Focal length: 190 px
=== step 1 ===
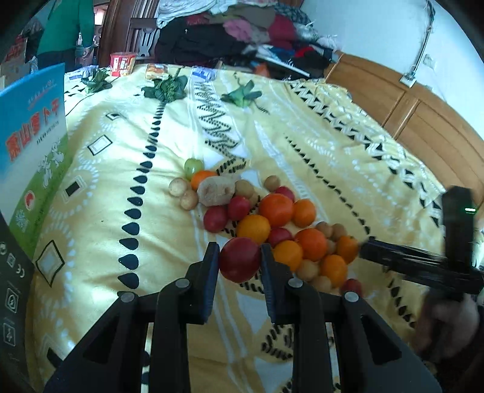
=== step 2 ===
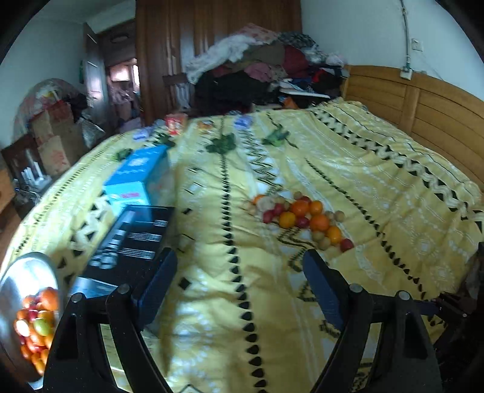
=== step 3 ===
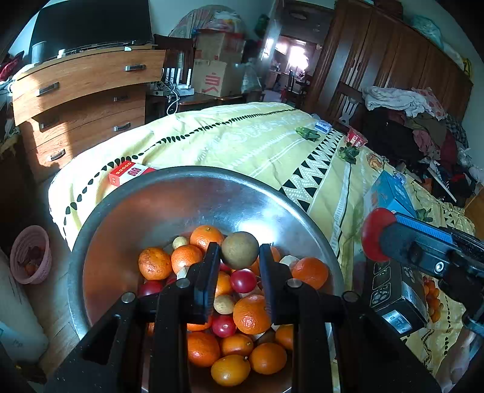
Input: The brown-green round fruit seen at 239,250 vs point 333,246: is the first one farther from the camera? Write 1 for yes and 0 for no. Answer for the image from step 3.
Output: 0
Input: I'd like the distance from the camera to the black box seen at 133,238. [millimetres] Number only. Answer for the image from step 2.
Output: 213
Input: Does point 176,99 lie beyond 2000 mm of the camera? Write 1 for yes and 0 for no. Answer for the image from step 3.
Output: 0
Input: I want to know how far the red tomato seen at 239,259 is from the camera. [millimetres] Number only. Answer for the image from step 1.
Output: 106
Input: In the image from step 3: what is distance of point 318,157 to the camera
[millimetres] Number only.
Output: 625
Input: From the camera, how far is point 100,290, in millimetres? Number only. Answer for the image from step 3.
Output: 120
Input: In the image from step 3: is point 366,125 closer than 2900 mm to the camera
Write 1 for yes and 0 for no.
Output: 1
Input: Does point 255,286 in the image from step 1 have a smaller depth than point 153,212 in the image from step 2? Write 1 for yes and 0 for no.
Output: 1
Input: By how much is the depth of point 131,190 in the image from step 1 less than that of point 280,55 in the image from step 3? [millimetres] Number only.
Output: 3594
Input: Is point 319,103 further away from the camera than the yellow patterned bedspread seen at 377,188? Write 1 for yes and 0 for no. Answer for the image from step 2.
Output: 1
